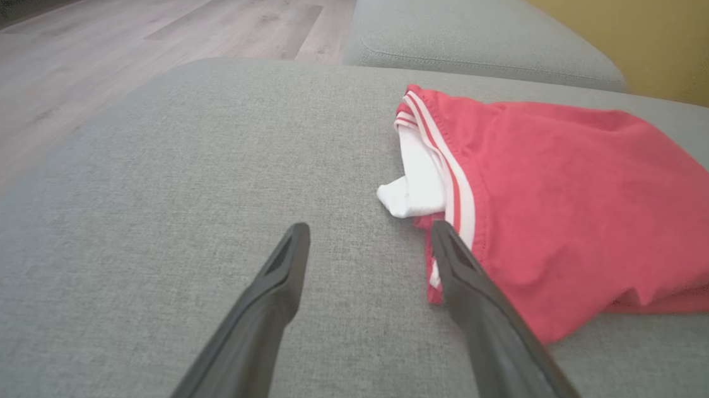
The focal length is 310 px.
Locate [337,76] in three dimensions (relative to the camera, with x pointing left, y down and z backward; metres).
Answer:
(0.020, -0.141, -0.356)

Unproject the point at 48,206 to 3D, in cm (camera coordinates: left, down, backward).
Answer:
(20.1, 0.5, -20.1)

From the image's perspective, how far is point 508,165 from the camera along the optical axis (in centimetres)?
18.1

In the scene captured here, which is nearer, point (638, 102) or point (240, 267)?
point (240, 267)

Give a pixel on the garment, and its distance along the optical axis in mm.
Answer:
(571, 203), 163 mm

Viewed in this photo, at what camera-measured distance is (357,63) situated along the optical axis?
57.9 centimetres

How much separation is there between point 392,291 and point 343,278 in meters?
0.027

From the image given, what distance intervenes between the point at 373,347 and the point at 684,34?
766mm

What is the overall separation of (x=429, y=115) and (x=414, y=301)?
0.127m

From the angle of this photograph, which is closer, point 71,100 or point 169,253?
point 169,253

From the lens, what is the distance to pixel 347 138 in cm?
25.0

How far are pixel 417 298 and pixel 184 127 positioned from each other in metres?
0.234

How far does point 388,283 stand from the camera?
0.534ft

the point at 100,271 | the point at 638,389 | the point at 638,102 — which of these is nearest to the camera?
the point at 638,389

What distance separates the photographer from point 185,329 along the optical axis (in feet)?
0.478

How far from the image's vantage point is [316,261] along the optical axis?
0.559 ft

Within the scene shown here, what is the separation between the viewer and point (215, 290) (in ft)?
0.520

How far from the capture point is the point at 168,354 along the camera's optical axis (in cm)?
13.8
